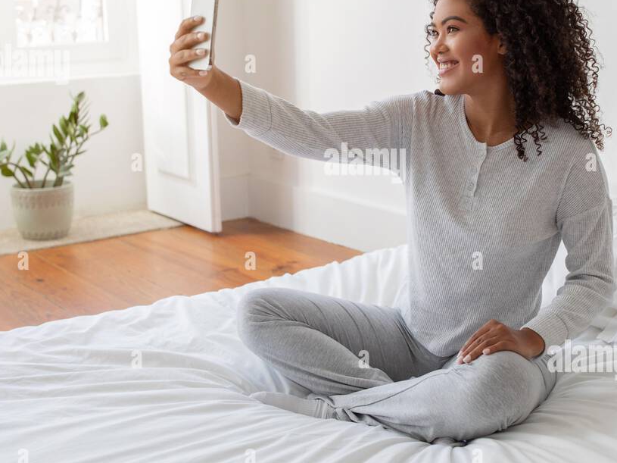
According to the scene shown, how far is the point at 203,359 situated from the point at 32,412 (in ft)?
1.21

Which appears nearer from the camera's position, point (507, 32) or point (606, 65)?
point (507, 32)

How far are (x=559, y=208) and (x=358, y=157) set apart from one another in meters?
0.40

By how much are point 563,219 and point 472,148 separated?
0.71 ft

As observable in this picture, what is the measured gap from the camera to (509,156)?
1755 mm

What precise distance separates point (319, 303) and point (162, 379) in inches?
12.8

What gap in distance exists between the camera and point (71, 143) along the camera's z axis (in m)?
4.06

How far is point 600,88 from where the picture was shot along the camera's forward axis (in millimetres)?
2642

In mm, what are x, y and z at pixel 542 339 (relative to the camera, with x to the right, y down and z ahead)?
(390, 179, 1593)

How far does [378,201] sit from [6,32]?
187cm

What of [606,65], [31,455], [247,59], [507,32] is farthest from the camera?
[247,59]

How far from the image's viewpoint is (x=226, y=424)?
1551 mm

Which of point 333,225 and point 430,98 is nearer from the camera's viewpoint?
point 430,98

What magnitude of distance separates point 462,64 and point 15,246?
8.54ft

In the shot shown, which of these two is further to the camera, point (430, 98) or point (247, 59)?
point (247, 59)

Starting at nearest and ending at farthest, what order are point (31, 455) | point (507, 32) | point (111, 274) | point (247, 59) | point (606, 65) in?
point (31, 455)
point (507, 32)
point (606, 65)
point (111, 274)
point (247, 59)

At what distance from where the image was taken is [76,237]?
4.02 metres

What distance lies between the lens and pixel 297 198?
4042mm

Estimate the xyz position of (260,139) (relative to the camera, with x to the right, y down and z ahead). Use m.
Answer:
(-0.08, -0.16, 1.70)

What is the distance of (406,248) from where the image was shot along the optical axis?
2.52 m

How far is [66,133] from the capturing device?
3989 millimetres

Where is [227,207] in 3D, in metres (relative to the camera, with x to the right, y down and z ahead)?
(-0.36, -0.11, 4.28)

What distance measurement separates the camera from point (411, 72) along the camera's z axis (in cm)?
336
